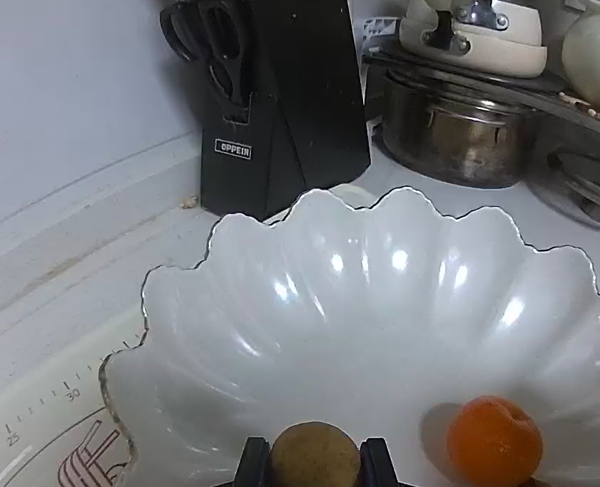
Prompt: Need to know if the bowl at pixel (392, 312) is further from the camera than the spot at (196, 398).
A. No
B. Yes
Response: B.

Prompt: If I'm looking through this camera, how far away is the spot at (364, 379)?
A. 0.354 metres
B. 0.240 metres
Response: B.

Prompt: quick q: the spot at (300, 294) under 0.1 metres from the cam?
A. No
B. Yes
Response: A.

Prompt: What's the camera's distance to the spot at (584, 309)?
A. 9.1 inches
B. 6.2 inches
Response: A.

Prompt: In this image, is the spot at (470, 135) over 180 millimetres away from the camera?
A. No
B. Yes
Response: B.

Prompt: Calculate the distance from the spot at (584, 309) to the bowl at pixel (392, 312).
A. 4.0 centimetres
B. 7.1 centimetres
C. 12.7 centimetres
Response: C.

